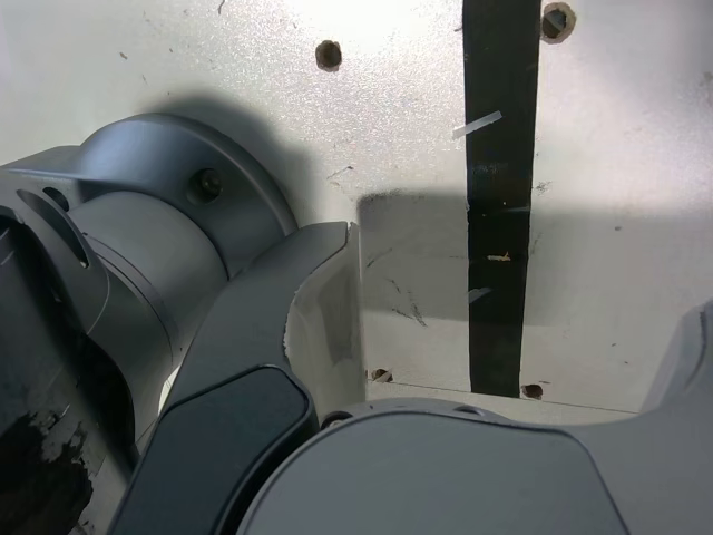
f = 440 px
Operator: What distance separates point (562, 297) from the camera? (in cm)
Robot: That's 15.8 cm.
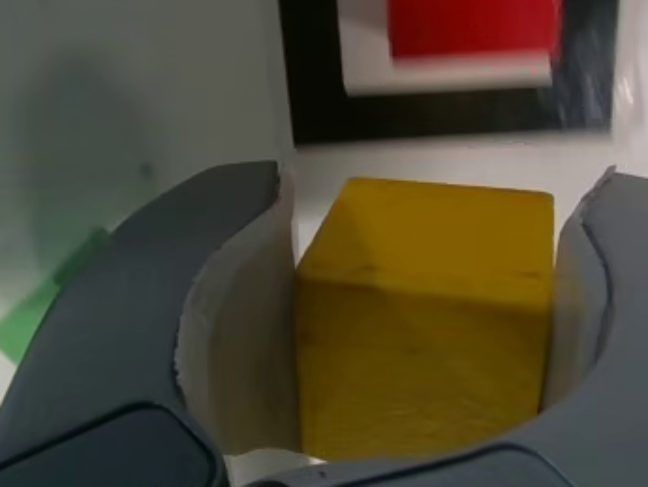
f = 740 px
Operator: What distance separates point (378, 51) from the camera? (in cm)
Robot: That's 22.4 cm.
